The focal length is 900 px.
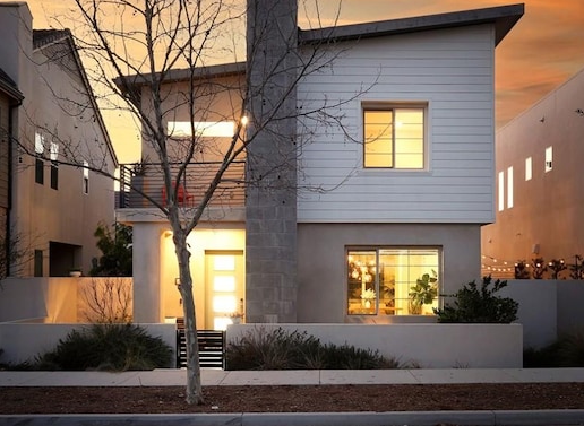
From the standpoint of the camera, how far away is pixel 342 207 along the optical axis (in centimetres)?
2024

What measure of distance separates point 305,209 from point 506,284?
4.86 m

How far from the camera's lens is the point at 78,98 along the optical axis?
103 ft

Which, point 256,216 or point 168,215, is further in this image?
point 256,216

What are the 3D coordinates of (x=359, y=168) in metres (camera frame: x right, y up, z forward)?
(1.52, 1.00, 20.27)

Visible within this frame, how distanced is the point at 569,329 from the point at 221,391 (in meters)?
10.3

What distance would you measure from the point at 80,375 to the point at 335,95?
8443mm

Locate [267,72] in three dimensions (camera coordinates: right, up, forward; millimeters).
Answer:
(-537, 3095, 19712)

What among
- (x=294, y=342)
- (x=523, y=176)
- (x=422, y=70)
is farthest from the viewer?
(x=523, y=176)

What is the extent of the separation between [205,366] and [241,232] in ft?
16.6

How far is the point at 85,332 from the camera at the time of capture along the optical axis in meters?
17.3

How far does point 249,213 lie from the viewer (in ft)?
65.6

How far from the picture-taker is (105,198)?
35178mm

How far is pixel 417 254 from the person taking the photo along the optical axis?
67.4 feet

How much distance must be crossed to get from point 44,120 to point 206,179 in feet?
22.0

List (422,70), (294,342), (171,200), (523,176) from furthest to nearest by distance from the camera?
(523,176)
(422,70)
(294,342)
(171,200)

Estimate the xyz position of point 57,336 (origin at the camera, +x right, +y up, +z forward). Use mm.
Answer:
(-4562, -2396, 17460)

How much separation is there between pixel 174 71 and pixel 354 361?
843 centimetres

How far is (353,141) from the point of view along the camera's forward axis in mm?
19570

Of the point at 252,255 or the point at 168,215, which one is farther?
the point at 252,255

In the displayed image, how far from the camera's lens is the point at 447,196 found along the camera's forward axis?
66.7 feet

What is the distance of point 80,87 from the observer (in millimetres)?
31306

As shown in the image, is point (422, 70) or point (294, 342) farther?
point (422, 70)
